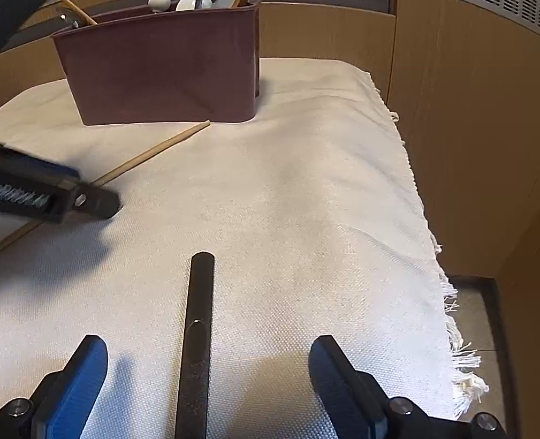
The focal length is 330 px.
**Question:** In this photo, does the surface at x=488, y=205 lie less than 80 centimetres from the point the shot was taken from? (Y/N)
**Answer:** Y.

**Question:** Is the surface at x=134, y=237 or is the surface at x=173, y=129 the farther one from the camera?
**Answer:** The surface at x=173, y=129 lies farther out.

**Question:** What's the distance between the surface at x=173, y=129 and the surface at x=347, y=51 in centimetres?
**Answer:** Around 28.6 centimetres.

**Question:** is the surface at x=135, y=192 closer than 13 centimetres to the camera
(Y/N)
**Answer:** N.

